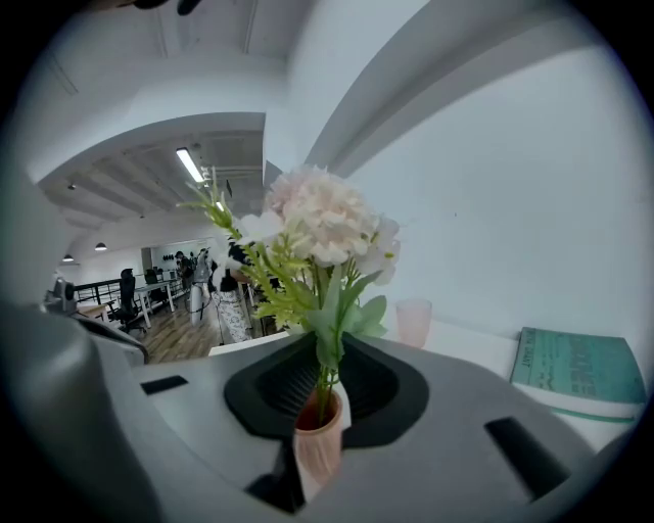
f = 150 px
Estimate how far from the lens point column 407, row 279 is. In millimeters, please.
480
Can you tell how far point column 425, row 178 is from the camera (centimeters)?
35.5
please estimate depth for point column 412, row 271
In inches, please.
18.0
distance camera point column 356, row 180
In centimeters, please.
62.9
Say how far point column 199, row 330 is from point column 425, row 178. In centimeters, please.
318.5
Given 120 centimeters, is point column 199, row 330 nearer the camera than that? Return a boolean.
False
